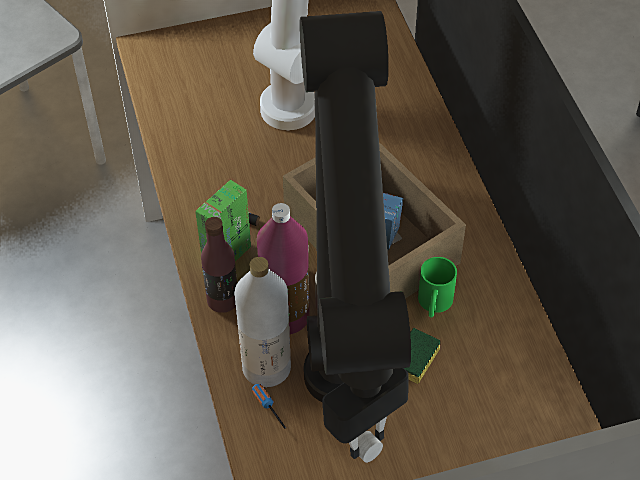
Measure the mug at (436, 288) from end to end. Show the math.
True size ≈ 10.5 cm
Endpoints: (434, 313), (440, 257)
Apparent size = √((440 - 434)² + (313 - 257)²) = 56 px
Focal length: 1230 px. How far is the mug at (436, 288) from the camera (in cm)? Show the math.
Distance from the camera = focal length · true size / apparent size = 1230 · 10.5 / 56 = 230.6 cm
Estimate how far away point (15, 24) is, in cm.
306.8
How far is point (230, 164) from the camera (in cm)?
251.2
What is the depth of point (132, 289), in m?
3.135
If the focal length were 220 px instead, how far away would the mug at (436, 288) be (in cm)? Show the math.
Distance from the camera = focal length · true size / apparent size = 220 · 10.5 / 56 = 41.2 cm
